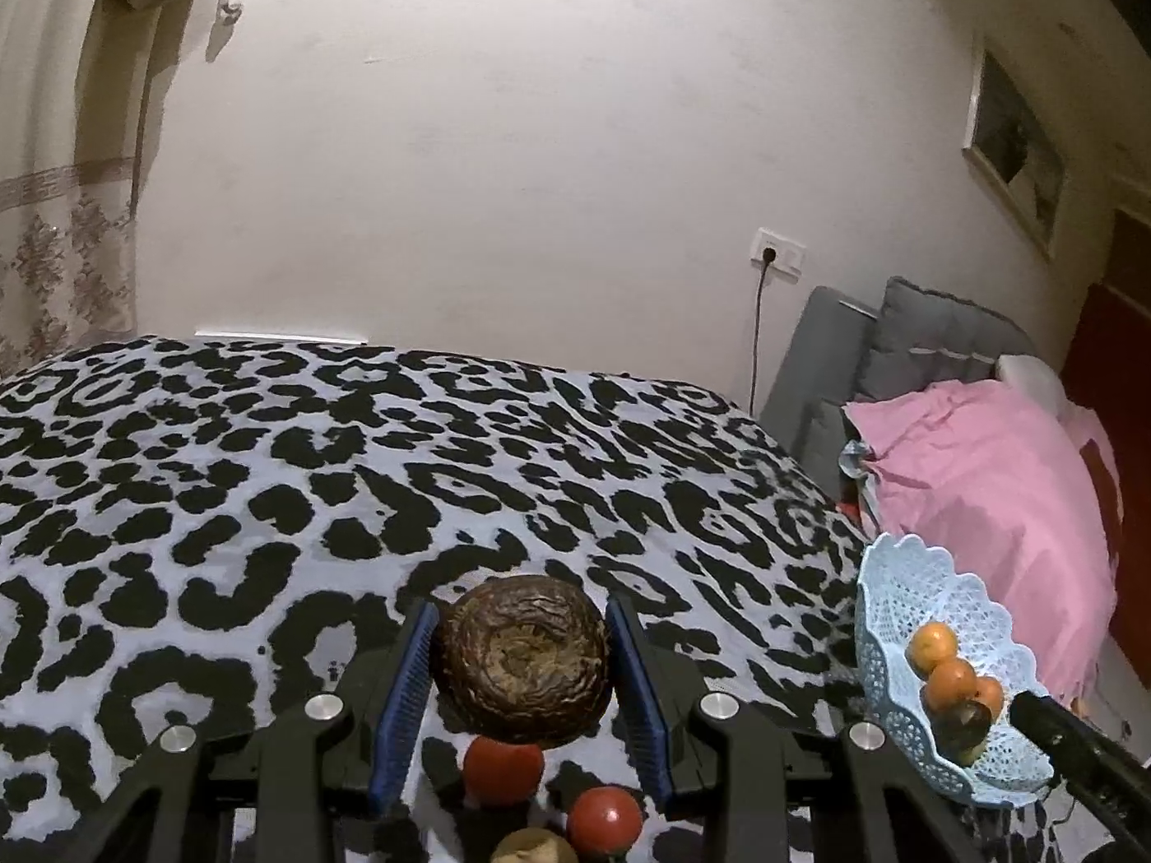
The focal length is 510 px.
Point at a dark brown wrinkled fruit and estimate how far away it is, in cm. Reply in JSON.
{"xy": [524, 651], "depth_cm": 10.5}
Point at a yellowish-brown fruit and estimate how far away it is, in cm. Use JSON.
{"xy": [930, 648], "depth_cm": 24.2}
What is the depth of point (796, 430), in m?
1.27
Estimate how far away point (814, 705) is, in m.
0.23
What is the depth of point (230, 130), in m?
0.72
